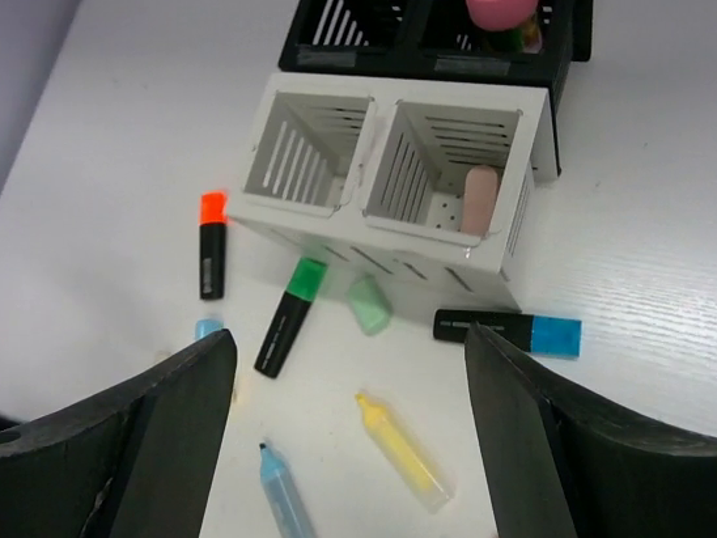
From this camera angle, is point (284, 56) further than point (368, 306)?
No

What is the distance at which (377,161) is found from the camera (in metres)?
0.307

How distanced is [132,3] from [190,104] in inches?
8.04

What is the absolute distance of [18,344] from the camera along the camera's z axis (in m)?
0.579

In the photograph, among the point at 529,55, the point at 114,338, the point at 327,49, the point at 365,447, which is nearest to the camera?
the point at 529,55

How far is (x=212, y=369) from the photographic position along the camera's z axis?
0.128m

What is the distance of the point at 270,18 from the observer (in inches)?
21.90

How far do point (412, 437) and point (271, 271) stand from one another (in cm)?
19.4

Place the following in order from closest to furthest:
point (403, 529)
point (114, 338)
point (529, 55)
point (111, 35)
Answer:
point (529, 55), point (403, 529), point (114, 338), point (111, 35)

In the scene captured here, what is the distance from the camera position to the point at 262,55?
0.547 m

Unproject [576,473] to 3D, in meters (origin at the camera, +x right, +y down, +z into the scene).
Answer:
(0.030, 0.028, 0.071)

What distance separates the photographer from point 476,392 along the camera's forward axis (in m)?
0.133

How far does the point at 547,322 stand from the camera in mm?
358

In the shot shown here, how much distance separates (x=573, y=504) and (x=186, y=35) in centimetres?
65.2

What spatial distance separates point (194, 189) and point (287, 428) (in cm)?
26.4

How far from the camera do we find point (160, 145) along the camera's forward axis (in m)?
0.572

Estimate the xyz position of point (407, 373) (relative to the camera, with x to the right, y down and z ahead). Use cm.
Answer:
(3.8, 8.2, 40.2)

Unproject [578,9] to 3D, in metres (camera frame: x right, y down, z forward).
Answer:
(0.151, -0.177, 0.349)

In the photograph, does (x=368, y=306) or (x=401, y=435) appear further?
(x=368, y=306)

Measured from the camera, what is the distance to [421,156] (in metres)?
0.365

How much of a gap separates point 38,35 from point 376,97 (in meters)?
0.595

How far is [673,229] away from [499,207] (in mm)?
167

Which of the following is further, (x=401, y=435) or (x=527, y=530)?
(x=401, y=435)
